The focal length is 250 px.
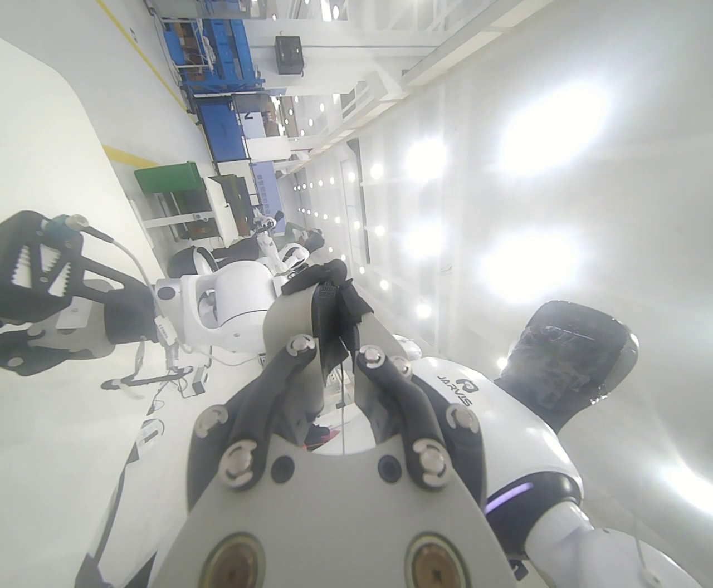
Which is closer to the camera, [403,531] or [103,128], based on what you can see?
[403,531]

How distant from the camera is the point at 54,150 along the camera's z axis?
1.354 feet

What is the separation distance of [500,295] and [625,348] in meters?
4.21

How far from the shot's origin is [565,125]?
115.44 inches

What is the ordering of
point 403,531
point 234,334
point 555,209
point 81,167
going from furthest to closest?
point 555,209
point 81,167
point 234,334
point 403,531

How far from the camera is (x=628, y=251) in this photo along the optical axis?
2.71 m

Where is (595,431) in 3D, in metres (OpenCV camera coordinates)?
(3.228, 1.777, 3.169)

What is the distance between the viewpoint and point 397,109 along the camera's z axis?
515.2 centimetres

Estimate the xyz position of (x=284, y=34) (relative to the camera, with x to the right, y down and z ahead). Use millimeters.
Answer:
(-1045, -4583, 4421)

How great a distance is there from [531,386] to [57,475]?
728mm

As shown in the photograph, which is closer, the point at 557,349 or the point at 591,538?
the point at 591,538

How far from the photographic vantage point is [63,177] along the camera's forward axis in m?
0.42

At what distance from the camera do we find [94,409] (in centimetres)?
35.6

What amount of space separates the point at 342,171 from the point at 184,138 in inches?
159.50

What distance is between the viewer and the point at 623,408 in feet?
9.50

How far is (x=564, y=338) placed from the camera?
1.605 ft

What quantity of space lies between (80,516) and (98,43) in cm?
348.6

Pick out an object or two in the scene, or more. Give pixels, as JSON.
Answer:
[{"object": "thin dark strand", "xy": [342, 380]}]
